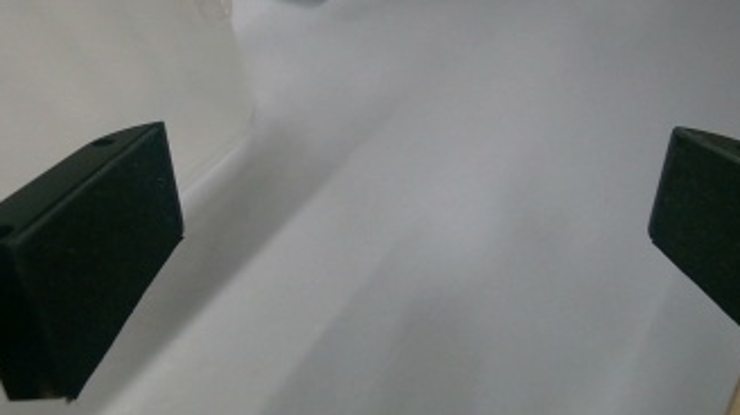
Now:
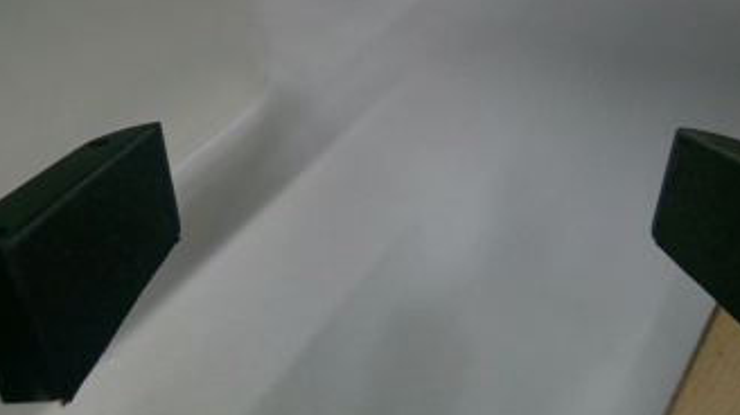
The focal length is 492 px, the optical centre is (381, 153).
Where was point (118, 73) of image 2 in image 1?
[88, 125]
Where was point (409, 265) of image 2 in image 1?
[407, 315]
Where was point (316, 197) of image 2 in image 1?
[309, 240]
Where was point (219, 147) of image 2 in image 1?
[208, 187]
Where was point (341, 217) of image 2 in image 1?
[335, 263]
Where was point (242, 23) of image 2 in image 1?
[224, 59]
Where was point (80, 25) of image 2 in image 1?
[40, 82]
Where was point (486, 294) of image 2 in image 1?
[490, 347]
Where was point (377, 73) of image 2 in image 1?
[372, 100]
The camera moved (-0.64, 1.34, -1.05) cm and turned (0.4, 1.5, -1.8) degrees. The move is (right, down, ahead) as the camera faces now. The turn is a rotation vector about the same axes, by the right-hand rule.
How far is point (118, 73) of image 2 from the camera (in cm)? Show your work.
Match in image 1: (88, 125)
Lens distortion: small
With the camera's turn undone = (88, 125) rotated by (-0.4, -1.5, 1.8) degrees = (71, 118)
Shift in x = 71 - 118 = -47 px
Pixels from centre = 71 - 381 = -310 px
Depth = (focal length * move right - pixels from centre * move ahead) / shift = (492 * (-0.64) - (-310) * (-1.05)) / (-47) = (-314.88 - 325.5) / (-47) = -640.38 / (-47) = 13.6 cm
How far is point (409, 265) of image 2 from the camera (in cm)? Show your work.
Match in image 1: (407, 315)
Lens distortion: small
With the camera's turn undone = (407, 315) rotated by (-0.4, -1.5, 1.8) degrees = (389, 319)
Shift in y = 319 - 265 = 54 px
Pixels from centre = 319 - 153 = 166 px
Depth = (focal length * move down - pixels from centre * move ahead) / shift = (492 * 1.34 - 166 * (-1.05)) / 54 = (659.28 - (-174.3)) / 54 = 833.58 / 54 = 15.4 cm
